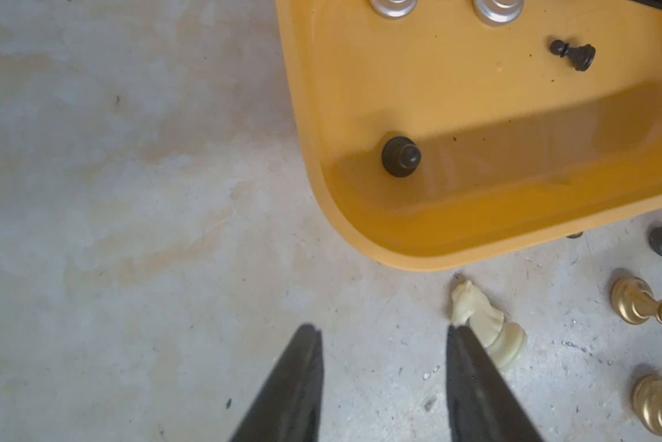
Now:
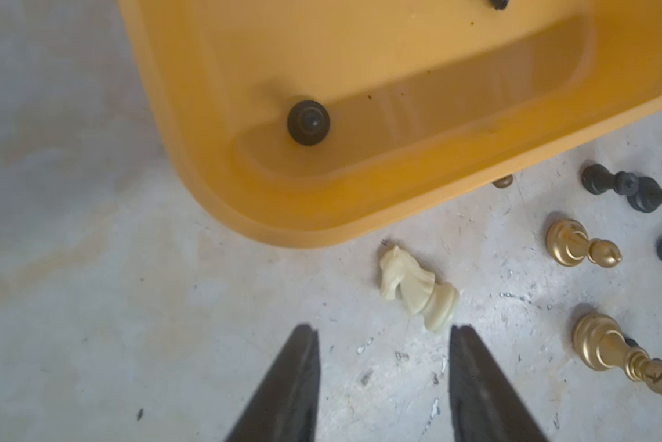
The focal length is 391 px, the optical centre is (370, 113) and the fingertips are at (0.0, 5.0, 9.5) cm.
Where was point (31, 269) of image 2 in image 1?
[156, 257]
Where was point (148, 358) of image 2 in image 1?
[241, 353]
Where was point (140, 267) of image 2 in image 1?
[243, 268]
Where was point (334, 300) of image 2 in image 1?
[407, 324]
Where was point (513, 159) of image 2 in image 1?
[587, 217]
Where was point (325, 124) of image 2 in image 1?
[418, 159]
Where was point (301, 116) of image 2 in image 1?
[401, 150]
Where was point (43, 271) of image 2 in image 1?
[166, 260]
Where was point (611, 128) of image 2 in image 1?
out of view
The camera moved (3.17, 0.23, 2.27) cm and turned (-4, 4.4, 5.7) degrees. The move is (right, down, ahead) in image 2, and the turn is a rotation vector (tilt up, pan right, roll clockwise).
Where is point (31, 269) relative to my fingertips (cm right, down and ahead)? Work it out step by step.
In image 1: (156, 257)
Lens distortion: small
Without the rotation = (156, 257) rotated by (4, -4.4, -5.7) degrees = (136, 255)
Disparity in x = 136 - 31 = 105 px
Pixels from centre = 136 - 370 = -234 px
Depth = (focal length * move right - pixels from centre * move ahead) / disparity = (391 * 3.17 - (-234) * 2.27) / 105 = (1239.47 - (-531.18)) / 105 = 1770.65 / 105 = 16.9 cm
Right of the camera ~ -14.8 cm
Down from the camera ~ 6.3 cm
Offset = (right, down, depth) - fingertips = (-14.8, 6.3, 16.9) - (0.0, 5.0, 9.5) = (-14.8, 1.3, 7.4) cm
Would the fingertips close on that exact spot? no
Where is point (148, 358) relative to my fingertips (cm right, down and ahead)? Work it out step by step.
In image 1: (241, 353)
Lens distortion: small
Without the rotation = (241, 353) rotated by (4, -4.4, -5.7) degrees = (236, 335)
Disparity in x = 236 - 148 = 88 px
Pixels from centre = 236 - 370 = -134 px
Depth = (focal length * move right - pixels from centre * move ahead) / disparity = (391 * 3.17 - (-134) * 2.27) / 88 = (1239.47 - (-304.18)) / 88 = 1543.65 / 88 = 17.5 cm
Right of the camera ~ -10.0 cm
Down from the camera ~ 10.3 cm
Offset = (right, down, depth) - fingertips = (-10.0, 10.3, 17.5) - (0.0, 5.0, 9.5) = (-10.0, 5.3, 8.0) cm
Would the fingertips close on that exact spot? no
